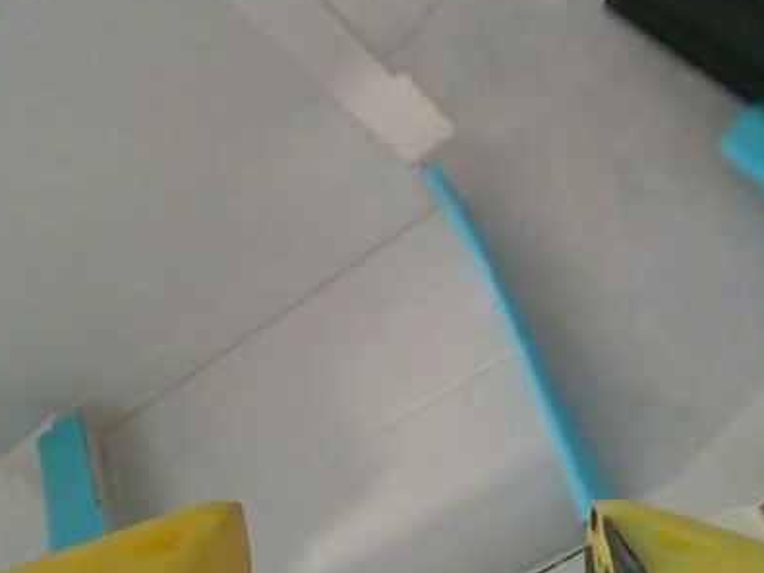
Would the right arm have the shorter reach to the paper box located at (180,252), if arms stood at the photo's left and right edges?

no

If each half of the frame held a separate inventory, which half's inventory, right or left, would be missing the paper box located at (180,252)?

right

